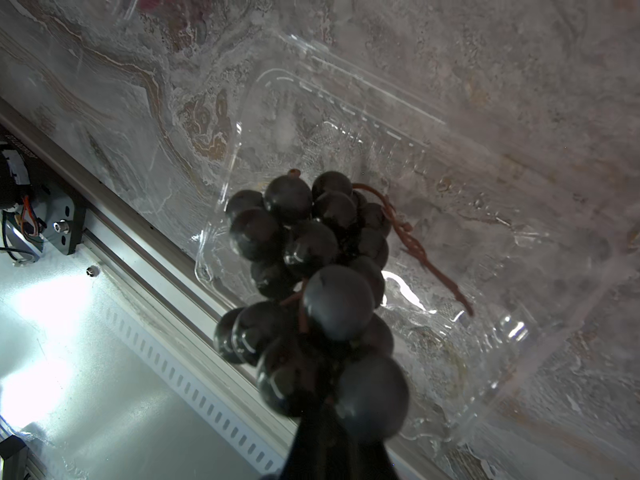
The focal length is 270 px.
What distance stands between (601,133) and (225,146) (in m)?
0.227

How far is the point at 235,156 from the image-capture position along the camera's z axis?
0.207 metres

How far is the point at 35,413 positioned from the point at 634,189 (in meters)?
0.741

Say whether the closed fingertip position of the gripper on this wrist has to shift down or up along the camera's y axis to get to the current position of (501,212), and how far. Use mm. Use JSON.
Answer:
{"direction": "up", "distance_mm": 64}

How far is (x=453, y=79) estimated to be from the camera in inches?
5.64

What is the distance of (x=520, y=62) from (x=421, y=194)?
0.252 feet

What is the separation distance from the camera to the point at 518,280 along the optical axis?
15.3 cm

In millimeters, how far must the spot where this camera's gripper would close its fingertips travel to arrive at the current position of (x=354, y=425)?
37

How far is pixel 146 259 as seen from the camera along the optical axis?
0.899 ft

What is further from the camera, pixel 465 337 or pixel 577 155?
pixel 465 337

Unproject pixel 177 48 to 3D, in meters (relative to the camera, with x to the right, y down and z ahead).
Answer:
(-0.106, -0.134, 0.205)

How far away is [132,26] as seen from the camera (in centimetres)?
21.6

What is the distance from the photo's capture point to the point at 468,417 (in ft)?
0.603

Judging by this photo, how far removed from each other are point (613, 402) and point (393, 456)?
0.148 meters

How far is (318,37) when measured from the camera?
6.51 inches

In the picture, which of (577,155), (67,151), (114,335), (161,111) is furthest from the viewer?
(114,335)

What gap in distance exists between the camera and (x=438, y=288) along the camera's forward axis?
0.564ft

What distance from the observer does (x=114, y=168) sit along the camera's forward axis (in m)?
0.261

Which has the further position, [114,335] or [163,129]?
[114,335]

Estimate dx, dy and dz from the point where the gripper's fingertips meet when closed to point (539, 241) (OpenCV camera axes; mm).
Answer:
(117, -48, 49)

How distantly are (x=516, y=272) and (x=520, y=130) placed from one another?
74 mm

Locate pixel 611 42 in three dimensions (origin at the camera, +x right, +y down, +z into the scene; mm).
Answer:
(135, -85, 117)

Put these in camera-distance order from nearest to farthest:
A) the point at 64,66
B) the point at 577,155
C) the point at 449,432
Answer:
the point at 577,155 < the point at 449,432 < the point at 64,66

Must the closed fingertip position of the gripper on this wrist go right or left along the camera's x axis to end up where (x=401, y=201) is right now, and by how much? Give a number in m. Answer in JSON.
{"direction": "right", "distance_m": 0.047}

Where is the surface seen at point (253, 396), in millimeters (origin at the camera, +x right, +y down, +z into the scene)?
(-62, 138, 260)

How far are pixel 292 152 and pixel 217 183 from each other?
0.072 meters

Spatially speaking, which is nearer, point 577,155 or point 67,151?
point 577,155
